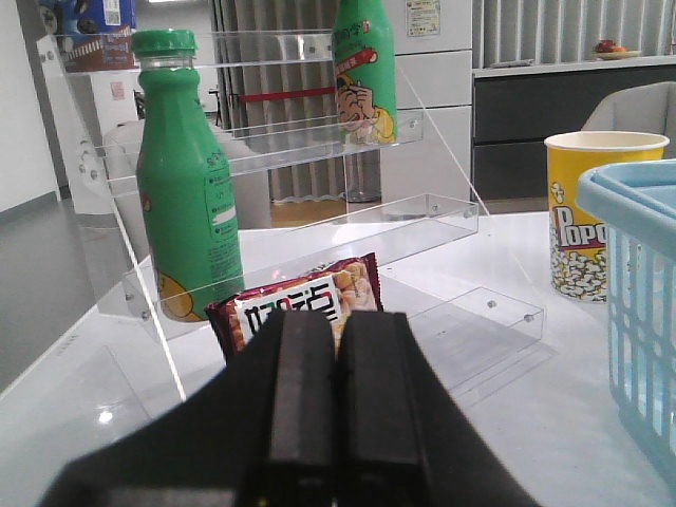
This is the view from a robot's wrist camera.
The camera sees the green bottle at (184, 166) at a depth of 35 centimeters.
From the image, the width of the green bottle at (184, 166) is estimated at 6 centimeters.
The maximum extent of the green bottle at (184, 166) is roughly 20 centimeters.
